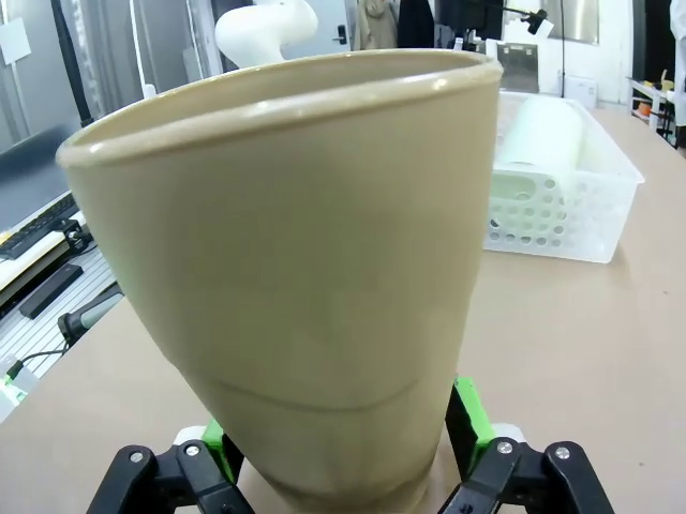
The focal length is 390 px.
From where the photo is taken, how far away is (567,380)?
17.8 centimetres

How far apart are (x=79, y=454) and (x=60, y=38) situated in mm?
571

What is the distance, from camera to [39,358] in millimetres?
427

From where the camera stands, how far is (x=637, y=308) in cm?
20.9

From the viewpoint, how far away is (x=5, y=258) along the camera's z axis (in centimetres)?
59.9

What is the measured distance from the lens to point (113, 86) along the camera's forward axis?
2185mm

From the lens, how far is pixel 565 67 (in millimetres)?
2823

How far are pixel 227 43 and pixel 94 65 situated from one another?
2.208 metres

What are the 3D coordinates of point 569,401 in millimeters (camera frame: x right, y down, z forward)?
(114, 65, 168)

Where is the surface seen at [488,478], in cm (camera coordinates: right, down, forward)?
(3.3, 4.8, 7.8)

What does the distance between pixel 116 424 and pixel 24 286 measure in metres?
0.665

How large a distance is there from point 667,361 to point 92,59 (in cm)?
297.5

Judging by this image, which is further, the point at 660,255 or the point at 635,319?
the point at 660,255

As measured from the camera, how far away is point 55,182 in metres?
0.896

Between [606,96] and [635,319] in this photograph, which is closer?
[635,319]

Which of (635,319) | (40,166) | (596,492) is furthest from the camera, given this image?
(40,166)

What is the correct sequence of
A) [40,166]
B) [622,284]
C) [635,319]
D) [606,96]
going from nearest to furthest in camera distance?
[635,319], [622,284], [40,166], [606,96]

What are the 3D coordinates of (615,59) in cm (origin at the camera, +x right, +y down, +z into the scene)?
(246.5, -193.1, 255.2)

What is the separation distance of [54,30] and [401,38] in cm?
283.9

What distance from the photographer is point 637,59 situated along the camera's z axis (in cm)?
242.1

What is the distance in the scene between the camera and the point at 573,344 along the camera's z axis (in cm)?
19.7

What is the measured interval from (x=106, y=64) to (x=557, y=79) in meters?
3.708

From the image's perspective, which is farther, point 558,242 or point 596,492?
point 558,242
